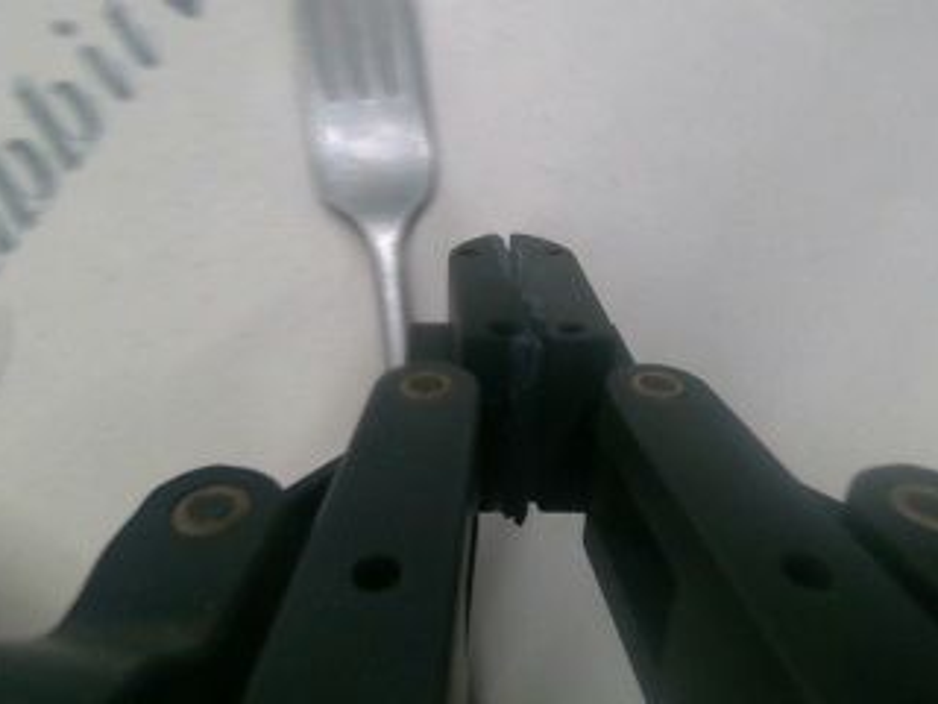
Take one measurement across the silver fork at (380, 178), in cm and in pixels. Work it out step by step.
True size ≈ 2.2 cm
Edge pixels: (317, 185), (430, 173)
Apparent size = √((430 - 317)² + (185 - 173)²) = 114 px
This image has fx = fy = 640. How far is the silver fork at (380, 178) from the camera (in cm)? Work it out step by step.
Distance = focal length · true size / apparent size = 640 · 2.2 / 114 = 12.4 cm
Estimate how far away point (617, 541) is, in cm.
7.9
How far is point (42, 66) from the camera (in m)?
0.116
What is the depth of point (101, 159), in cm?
11.7
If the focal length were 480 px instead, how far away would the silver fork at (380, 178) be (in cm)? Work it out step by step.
Distance = focal length · true size / apparent size = 480 · 2.2 / 114 = 9.3 cm
